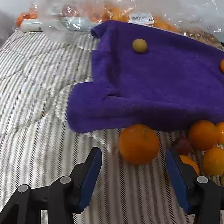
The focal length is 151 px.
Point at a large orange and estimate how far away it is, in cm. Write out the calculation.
Position in the image: (138, 143)
Opposite edges: (118, 145), (159, 145)
Size in pixels = 159 − 118 = 41 px
Actual size ≈ 4.0 cm
Distance = focal length × actual size ÷ size in pixels = 151 × 4.0 ÷ 41 = 14.7 cm
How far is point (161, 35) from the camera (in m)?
0.28
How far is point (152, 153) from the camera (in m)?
0.14
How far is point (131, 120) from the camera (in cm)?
16.2
